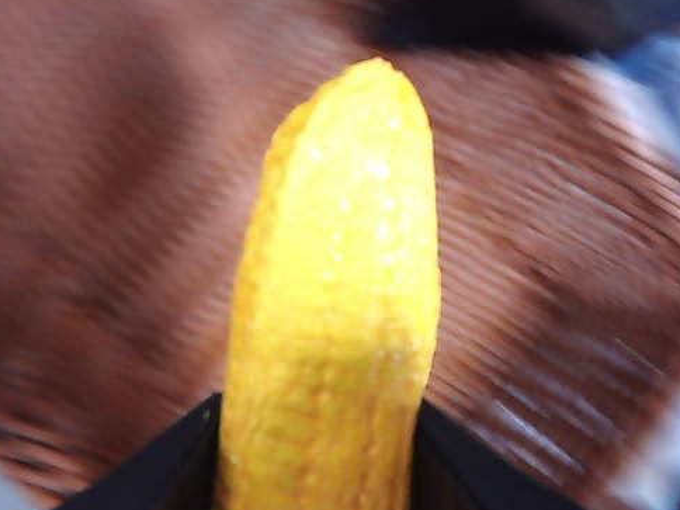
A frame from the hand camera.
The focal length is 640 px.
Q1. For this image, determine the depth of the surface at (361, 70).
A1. 0.13 m.

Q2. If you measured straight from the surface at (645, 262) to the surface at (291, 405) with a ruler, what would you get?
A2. 0.21 m.

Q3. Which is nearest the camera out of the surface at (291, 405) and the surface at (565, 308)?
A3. The surface at (291, 405).

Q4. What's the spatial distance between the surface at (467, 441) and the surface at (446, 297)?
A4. 0.15 m.

